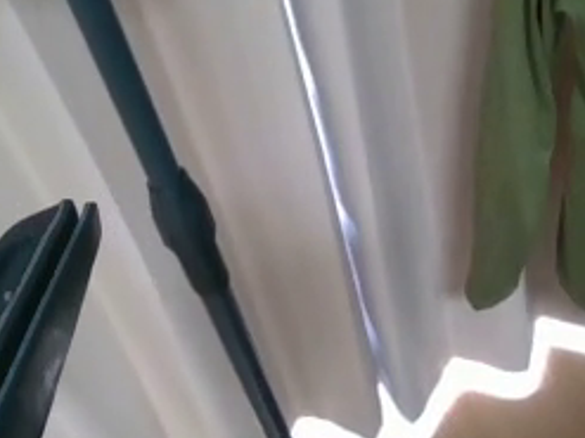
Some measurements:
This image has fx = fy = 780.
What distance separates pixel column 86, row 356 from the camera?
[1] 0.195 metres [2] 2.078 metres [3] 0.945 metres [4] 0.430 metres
3

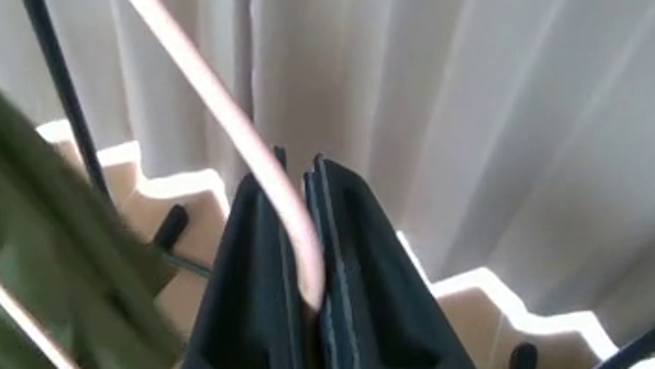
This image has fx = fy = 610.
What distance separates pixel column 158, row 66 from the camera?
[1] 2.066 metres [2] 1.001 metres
2

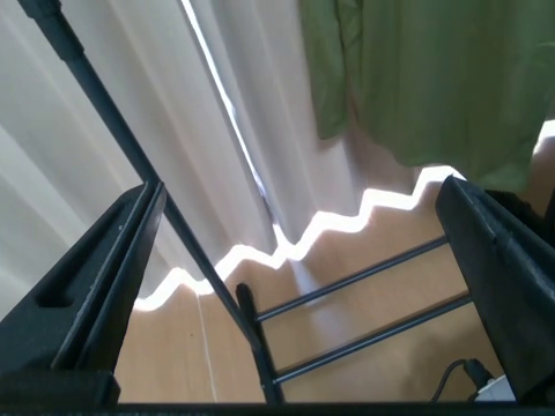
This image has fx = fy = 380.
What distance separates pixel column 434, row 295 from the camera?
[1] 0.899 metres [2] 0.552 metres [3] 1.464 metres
1

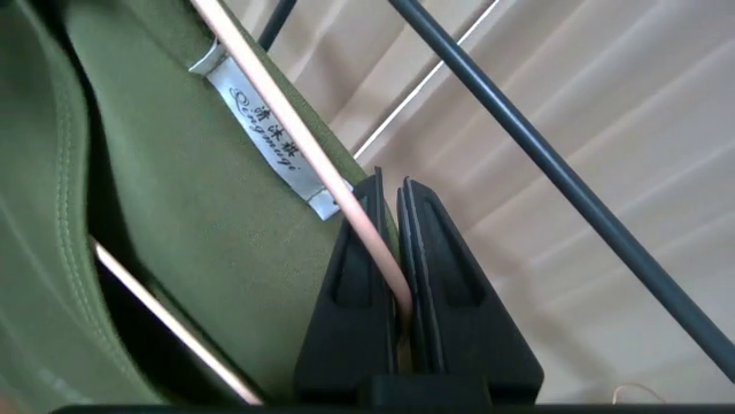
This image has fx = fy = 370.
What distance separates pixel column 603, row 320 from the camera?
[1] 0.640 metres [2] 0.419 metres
1

